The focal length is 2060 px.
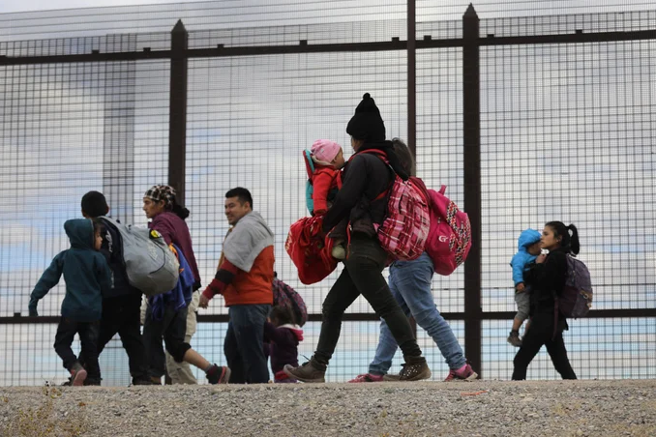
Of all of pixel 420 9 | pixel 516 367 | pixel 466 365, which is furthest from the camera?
pixel 420 9

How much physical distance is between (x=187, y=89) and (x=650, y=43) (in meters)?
4.68

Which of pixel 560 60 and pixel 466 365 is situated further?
pixel 560 60

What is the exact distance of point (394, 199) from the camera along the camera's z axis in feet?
42.5

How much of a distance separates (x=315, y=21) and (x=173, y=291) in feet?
16.8

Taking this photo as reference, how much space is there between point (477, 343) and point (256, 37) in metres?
4.07

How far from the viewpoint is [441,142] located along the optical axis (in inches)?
779

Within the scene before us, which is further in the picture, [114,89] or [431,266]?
[114,89]

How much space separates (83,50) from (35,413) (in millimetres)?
10002

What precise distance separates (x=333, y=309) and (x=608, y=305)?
615cm

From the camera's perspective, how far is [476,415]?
11161mm

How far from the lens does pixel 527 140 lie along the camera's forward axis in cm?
1970

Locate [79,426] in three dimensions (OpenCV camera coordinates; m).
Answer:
(-1.37, 1.15, 11.38)

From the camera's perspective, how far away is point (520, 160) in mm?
19681

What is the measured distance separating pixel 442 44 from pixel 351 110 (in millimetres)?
1113

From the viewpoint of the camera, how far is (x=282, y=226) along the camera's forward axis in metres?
19.8

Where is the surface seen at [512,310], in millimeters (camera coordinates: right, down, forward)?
(1715, 860, 19166)

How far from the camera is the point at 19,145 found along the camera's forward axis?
21653mm

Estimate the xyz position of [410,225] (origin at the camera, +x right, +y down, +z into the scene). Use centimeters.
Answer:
(52, 5, 1298)

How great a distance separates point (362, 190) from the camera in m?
12.8

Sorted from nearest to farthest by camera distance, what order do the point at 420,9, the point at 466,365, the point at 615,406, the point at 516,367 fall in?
the point at 615,406, the point at 466,365, the point at 516,367, the point at 420,9

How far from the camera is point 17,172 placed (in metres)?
21.4

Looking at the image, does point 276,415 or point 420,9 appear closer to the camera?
point 276,415
